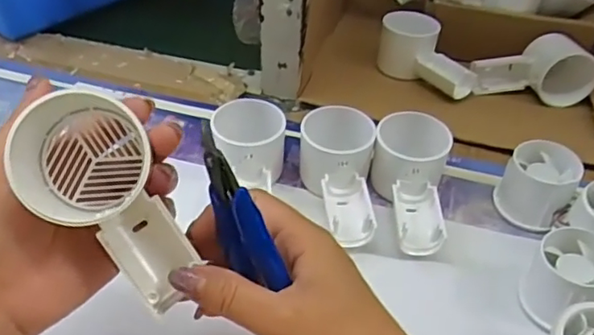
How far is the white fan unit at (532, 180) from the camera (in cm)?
45.5
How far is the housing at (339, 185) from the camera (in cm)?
45.4
